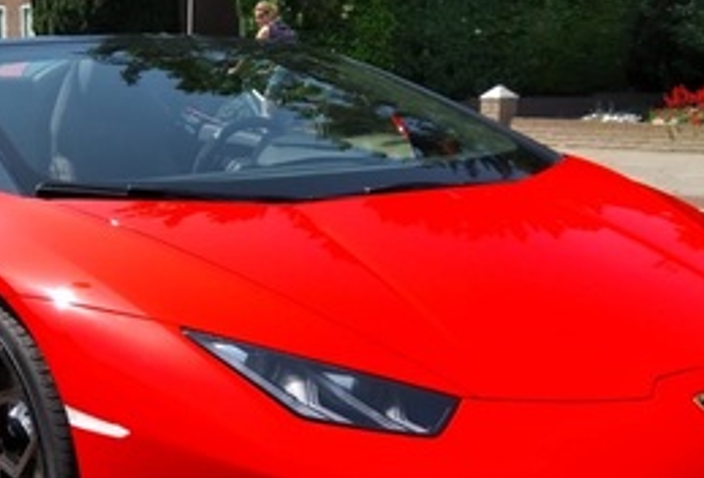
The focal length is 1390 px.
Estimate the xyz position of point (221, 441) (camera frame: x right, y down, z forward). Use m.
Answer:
(-0.24, 0.37, 2.50)

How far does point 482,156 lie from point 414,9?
2113 centimetres

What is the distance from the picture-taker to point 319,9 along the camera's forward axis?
81.6ft

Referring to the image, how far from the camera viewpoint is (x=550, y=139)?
19894mm

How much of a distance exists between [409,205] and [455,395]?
811 mm

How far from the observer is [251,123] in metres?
3.68

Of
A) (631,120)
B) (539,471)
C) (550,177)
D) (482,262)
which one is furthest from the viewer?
(631,120)

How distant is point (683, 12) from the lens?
27.1m

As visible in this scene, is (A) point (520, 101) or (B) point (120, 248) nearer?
(B) point (120, 248)

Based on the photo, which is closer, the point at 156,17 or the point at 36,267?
the point at 36,267

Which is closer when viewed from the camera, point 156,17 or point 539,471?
point 539,471

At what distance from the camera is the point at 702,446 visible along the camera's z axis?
2.62 meters

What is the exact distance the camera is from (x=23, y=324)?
287cm

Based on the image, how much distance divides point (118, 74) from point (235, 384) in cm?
149

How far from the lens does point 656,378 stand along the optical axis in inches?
108

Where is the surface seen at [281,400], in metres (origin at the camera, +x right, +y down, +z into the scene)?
(-0.13, 0.29, 2.52)

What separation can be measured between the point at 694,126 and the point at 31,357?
16.4m

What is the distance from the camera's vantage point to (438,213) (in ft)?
10.6

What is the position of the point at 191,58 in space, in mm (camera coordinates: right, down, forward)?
(-465, -522, 4037)

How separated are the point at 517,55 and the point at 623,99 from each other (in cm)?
235

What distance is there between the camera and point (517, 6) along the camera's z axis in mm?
24970

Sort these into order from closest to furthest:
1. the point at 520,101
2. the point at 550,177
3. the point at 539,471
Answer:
1. the point at 539,471
2. the point at 550,177
3. the point at 520,101

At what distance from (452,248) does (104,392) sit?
84 centimetres
